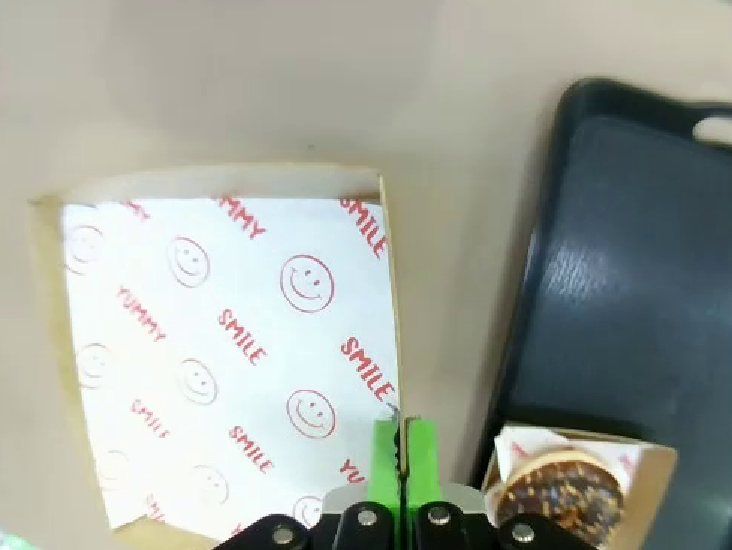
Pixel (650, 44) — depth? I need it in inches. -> Its depth is about 12.1 inches.
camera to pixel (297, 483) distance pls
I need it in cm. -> 15.8 centimetres from the camera.
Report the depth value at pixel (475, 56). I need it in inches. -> Close to 12.8 inches.
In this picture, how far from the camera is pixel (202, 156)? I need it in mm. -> It's about 346 millimetres away.
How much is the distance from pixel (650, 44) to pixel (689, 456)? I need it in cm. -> The distance is about 30.6 centimetres.
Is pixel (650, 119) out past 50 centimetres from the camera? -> no
